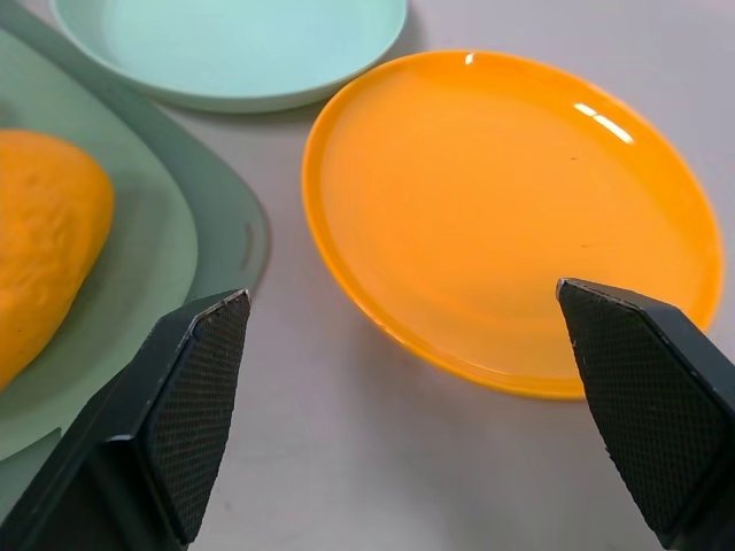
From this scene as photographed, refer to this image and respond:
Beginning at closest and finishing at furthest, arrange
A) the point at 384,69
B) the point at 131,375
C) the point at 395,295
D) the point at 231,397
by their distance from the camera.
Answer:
the point at 131,375 < the point at 231,397 < the point at 395,295 < the point at 384,69

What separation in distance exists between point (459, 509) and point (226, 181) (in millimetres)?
169

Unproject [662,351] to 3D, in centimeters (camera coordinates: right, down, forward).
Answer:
(4.5, 1.2, 6.8)

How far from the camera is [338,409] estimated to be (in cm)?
16.7

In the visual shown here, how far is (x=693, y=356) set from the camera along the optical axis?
0.065 m

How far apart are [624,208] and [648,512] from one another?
0.190 metres

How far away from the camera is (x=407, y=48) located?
0.276 metres

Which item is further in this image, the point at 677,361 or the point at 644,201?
the point at 644,201

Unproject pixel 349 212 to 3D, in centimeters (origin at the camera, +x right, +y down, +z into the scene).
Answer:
(-0.5, -2.7, 20.0)

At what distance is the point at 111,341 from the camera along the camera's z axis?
0.167 m

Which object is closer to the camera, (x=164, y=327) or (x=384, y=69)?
(x=164, y=327)

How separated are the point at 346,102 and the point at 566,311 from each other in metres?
0.163

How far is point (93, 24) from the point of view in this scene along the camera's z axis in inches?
9.89

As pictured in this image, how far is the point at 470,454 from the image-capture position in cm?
16.2

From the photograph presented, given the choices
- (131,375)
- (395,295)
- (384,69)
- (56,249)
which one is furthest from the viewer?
(384,69)

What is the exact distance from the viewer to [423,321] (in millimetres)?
178

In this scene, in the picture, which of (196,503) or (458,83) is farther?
(458,83)

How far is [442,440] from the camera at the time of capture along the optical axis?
16.4cm

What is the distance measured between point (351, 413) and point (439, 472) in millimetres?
37

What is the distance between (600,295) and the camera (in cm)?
8.6

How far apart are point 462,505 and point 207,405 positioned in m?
0.114

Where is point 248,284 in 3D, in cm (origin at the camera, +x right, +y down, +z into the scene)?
(-4.7, 0.4, 18.8)
